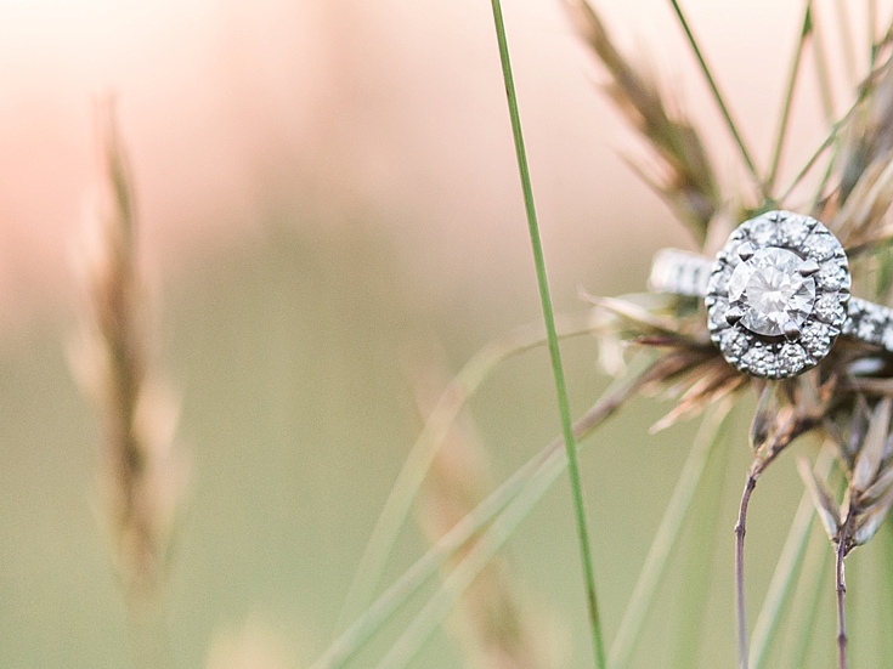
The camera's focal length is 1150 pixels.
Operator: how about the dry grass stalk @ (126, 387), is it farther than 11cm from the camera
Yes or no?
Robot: No
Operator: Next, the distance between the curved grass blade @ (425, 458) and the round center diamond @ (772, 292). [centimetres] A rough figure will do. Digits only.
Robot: 3
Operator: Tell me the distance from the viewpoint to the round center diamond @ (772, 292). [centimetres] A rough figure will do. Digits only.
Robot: 7
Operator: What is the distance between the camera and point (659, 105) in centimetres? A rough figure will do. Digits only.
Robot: 7
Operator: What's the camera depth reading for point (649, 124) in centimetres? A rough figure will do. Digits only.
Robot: 7
